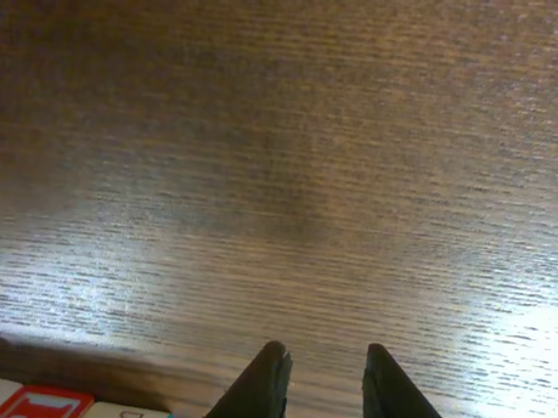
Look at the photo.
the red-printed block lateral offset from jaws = 10.4 centimeters left
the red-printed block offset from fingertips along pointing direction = 2.8 centimeters
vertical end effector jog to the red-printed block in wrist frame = 5.4 centimeters down
